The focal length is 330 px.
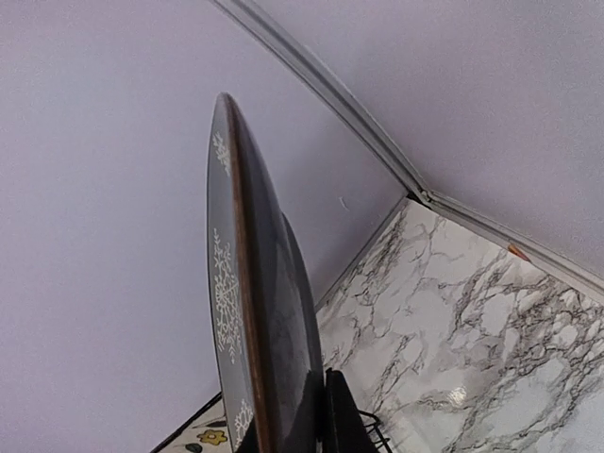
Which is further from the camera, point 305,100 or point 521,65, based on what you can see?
point 305,100

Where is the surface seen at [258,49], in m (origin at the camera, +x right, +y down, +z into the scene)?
(-0.051, -0.245, 0.409)

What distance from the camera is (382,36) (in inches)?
10.50

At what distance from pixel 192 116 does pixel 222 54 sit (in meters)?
0.10

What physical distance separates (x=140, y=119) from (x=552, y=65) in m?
0.45

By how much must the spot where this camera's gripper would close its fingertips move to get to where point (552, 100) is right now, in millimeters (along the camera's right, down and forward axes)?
(186, -141, 78)

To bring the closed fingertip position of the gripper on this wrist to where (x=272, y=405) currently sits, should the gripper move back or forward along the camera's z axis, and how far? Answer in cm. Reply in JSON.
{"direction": "back", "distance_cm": 4.0}

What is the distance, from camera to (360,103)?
46.0cm

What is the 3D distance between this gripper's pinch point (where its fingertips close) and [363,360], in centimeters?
39.5

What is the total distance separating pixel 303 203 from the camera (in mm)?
520

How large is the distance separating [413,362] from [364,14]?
0.41 m

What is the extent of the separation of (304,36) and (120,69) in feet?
0.81

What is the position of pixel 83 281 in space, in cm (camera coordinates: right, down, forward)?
(-32.9, 8.9, 43.0)

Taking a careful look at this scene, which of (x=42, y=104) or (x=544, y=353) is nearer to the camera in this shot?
(x=544, y=353)

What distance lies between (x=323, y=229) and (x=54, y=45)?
505 mm

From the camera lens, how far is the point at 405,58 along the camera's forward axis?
0.28 m

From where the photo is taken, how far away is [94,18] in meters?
0.31

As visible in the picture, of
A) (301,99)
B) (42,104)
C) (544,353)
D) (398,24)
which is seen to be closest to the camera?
(398,24)

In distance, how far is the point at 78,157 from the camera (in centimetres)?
37.1

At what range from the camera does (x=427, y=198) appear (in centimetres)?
57.6

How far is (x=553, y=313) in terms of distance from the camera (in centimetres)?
27.9

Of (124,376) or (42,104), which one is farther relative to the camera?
(124,376)

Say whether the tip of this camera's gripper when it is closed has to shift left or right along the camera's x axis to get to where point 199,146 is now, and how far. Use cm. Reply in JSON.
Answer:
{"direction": "left", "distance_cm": 13.3}

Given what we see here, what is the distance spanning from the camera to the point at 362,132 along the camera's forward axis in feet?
1.63

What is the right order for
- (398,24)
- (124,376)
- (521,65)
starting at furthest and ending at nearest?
(124,376), (398,24), (521,65)

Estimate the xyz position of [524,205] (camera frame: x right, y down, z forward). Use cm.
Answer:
(28.8, -2.4, 33.7)

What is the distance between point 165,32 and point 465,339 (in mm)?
552
